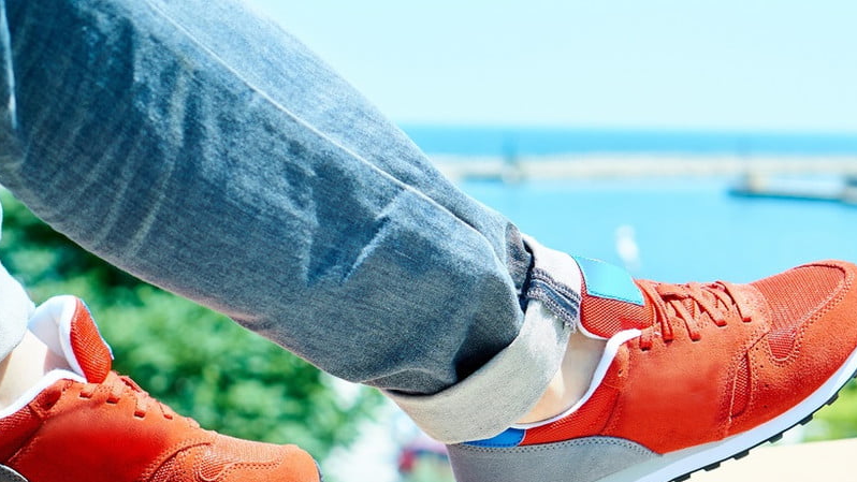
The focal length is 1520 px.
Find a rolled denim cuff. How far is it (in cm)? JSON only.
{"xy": [510, 365], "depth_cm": 87.0}
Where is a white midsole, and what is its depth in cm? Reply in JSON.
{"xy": [665, 466], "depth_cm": 94.1}
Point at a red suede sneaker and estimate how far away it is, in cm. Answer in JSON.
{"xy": [670, 393], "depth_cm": 92.9}
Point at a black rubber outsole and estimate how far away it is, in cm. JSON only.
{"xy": [694, 470], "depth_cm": 94.4}
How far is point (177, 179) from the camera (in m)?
0.763
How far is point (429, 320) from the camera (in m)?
0.831
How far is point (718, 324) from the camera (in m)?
0.947
